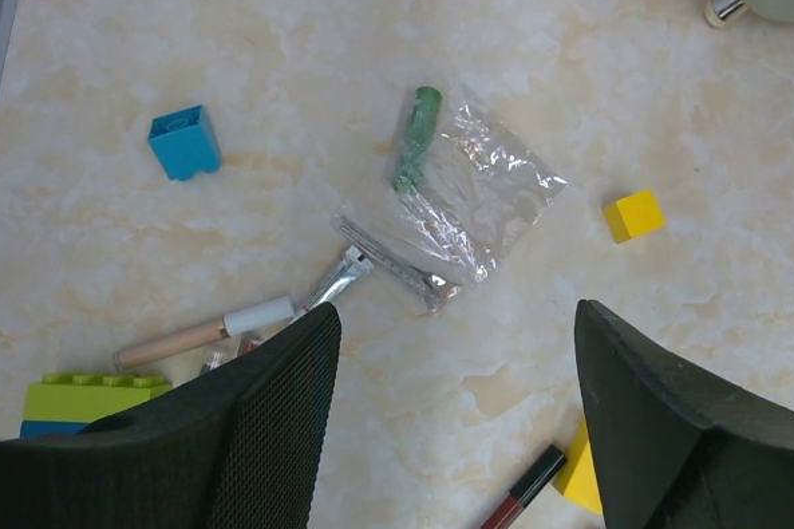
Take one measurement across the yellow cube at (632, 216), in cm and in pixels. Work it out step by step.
Physical size ≈ 3.2 cm
Edges: (608, 226), (658, 206)
Size in pixels = √((658 − 608)² + (226 − 206)²) = 54 px
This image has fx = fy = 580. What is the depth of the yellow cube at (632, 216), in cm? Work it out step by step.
Depth = focal length × physical size / size in pixels = 580 × 3.2 / 54 = 34.4 cm
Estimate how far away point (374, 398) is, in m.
0.349
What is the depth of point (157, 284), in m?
0.349
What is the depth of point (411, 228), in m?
0.368
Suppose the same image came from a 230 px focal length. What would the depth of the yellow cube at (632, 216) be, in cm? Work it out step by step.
Depth = focal length × physical size / size in pixels = 230 × 3.2 / 54 = 13.6 cm
